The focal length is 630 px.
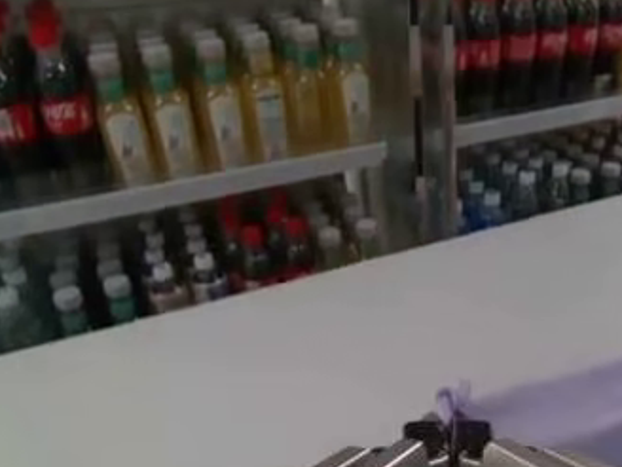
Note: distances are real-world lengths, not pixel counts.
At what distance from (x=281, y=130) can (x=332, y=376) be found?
2.169ft

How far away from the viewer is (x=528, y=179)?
47.07 inches

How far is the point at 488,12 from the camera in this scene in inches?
42.34

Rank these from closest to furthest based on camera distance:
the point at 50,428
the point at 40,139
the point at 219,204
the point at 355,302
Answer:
the point at 50,428
the point at 355,302
the point at 40,139
the point at 219,204

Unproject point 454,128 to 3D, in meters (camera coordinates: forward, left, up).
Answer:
(1.106, -0.257, 0.187)

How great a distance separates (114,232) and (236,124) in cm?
35.8

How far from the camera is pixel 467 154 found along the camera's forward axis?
1342 mm

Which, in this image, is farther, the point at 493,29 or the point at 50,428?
the point at 493,29

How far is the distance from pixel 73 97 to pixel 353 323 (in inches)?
24.85

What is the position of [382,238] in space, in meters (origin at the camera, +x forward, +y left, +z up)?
(1.202, -0.140, -0.010)

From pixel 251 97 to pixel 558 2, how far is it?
57.9 centimetres

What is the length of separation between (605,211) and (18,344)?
88.5 cm

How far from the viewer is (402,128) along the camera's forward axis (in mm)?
1012

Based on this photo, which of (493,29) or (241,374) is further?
(493,29)

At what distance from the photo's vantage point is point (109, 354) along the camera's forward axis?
48.6cm

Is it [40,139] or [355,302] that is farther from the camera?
[40,139]

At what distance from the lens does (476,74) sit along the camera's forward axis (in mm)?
1104

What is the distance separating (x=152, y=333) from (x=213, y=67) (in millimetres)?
575

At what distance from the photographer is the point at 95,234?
47.71 inches

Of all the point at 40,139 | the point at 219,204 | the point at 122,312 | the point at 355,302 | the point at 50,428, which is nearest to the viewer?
the point at 50,428

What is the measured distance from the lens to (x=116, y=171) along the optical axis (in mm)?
996

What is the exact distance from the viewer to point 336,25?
40.19 inches

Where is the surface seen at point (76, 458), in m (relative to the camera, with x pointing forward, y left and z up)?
(0.393, 0.139, -0.136)
